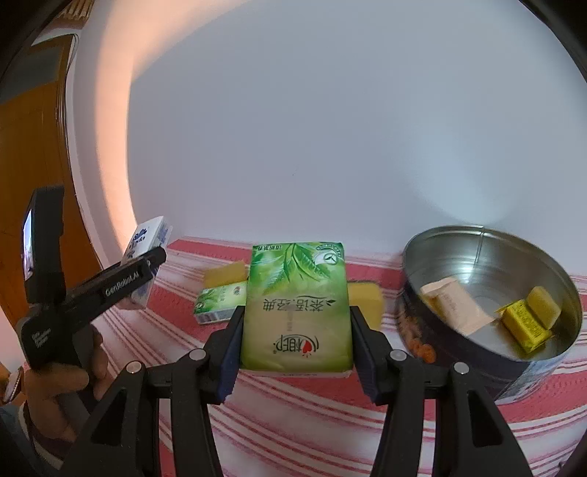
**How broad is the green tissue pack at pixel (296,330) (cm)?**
5.0

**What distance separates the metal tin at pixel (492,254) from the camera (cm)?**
22.5

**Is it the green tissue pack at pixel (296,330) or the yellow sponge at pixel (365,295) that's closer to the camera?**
green tissue pack

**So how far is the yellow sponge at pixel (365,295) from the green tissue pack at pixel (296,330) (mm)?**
127

